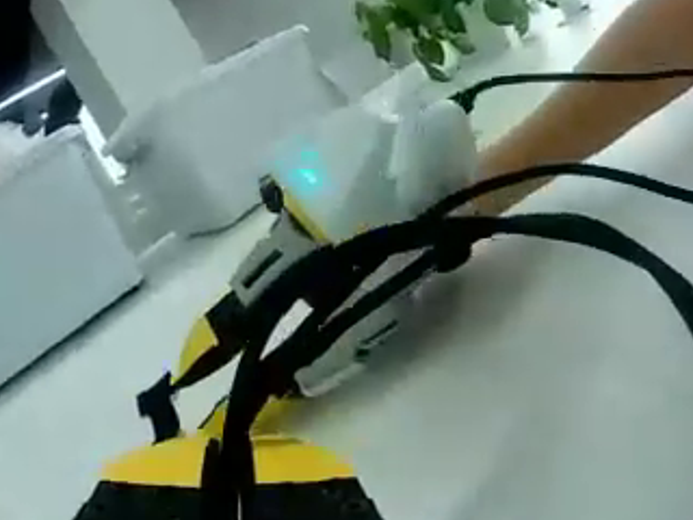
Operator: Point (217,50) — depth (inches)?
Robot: ~152.3 in
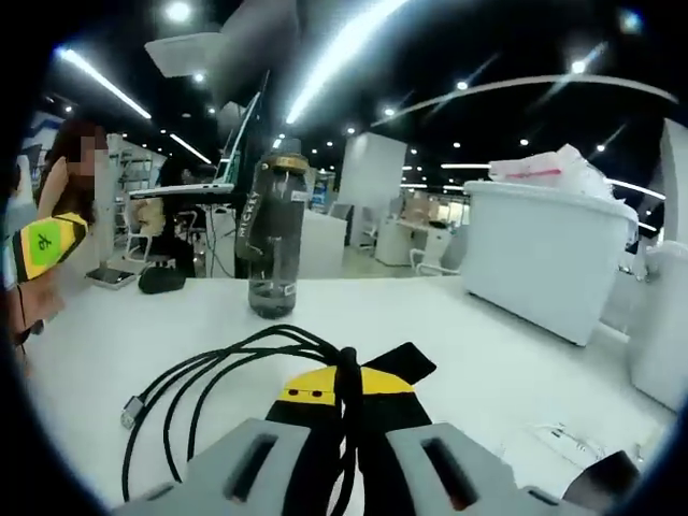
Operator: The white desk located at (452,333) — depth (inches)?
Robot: ~12.6 in
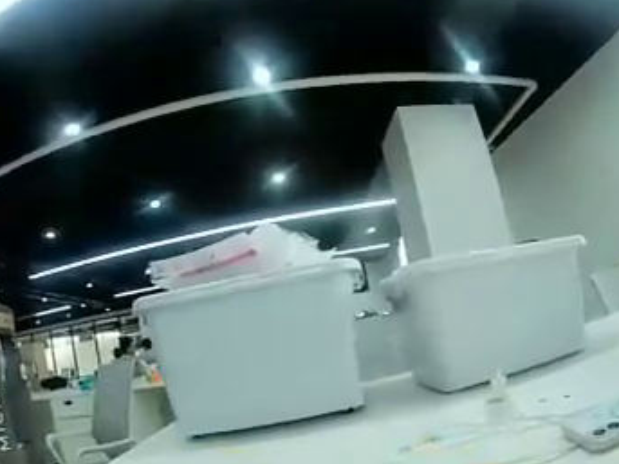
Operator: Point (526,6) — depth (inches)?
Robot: ~83.7 in
